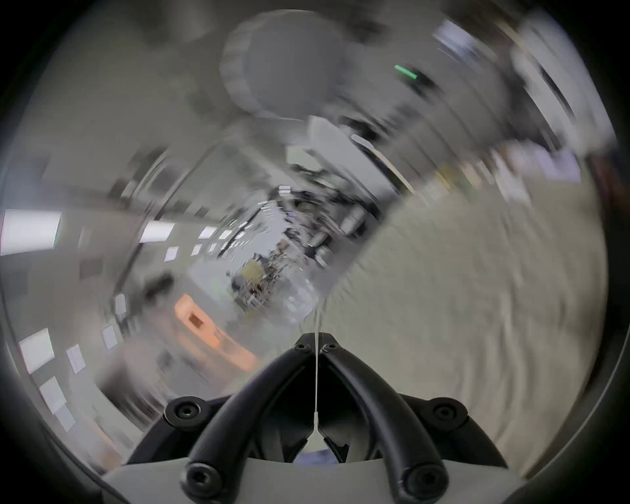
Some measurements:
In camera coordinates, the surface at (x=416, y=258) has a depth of 78.8cm.
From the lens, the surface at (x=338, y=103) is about 102.0cm away.
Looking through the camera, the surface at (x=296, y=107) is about 101.0cm away.
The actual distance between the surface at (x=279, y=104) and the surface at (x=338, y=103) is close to 40.5cm.
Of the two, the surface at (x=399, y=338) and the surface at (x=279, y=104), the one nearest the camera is the surface at (x=399, y=338).
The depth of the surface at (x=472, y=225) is 56.7cm.
